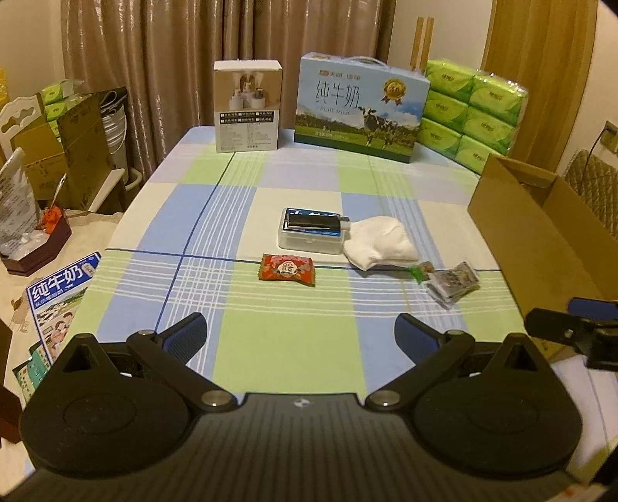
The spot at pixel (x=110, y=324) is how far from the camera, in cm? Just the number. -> 26.6
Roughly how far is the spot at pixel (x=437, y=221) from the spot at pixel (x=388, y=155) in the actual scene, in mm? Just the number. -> 218
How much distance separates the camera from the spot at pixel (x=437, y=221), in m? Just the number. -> 0.457
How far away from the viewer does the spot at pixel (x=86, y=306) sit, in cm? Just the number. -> 27.6
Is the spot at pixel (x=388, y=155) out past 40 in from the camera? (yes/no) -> no
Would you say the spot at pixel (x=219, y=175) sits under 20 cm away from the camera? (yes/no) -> no
